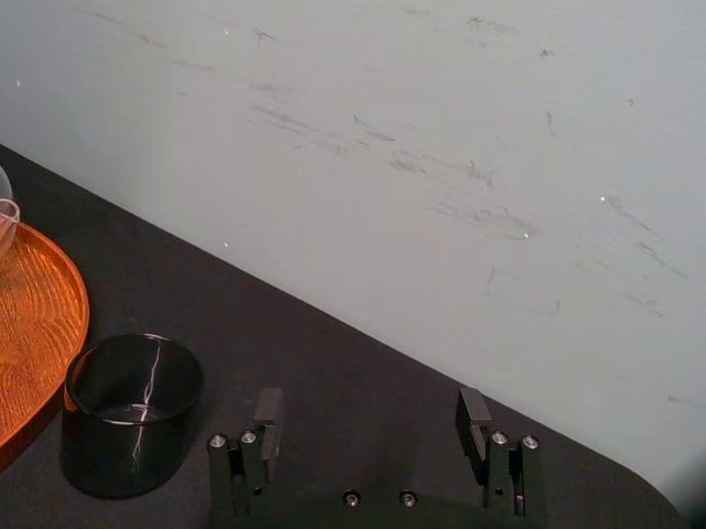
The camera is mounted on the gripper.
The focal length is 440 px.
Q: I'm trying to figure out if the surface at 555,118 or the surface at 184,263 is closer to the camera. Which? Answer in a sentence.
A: The surface at 555,118 is the nearer one.
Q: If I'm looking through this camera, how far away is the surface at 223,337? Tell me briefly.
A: Roughly 35.6 cm from the viewpoint.
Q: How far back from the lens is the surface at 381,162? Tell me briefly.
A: Roughly 38.4 cm.
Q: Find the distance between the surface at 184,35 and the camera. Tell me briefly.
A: 40.3 cm from the camera.
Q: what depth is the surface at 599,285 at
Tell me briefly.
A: Somewhere near 36.1 cm.
